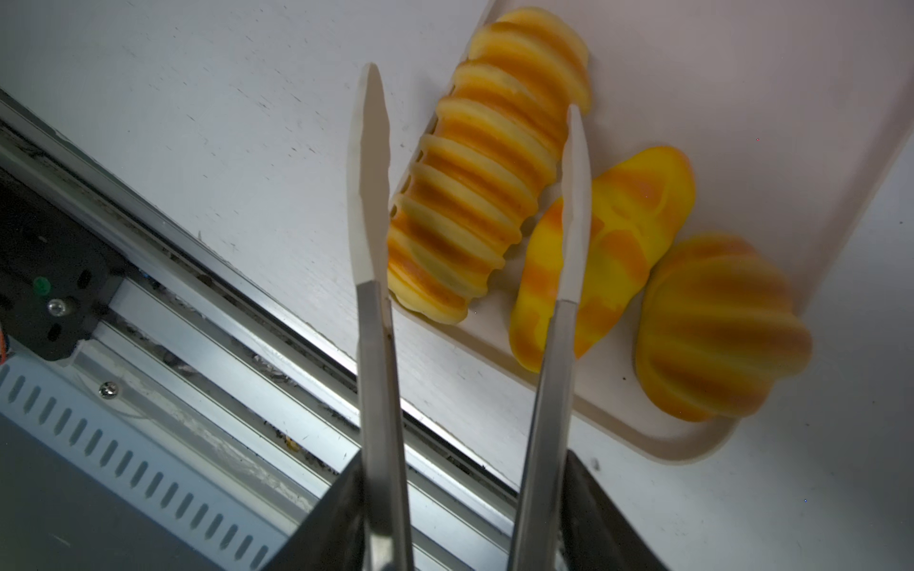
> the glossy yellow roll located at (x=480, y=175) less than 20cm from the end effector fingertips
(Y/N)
Y
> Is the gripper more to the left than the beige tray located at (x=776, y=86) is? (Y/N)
Y
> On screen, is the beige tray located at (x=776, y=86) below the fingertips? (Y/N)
N
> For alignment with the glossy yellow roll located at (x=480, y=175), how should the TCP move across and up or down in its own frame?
Right by 0.8cm, then up by 6.4cm
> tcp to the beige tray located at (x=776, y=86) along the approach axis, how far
Approximately 14.3cm
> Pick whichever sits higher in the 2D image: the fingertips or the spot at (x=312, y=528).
The fingertips
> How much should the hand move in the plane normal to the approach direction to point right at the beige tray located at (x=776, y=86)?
Right by 17.4cm, then up by 10.0cm
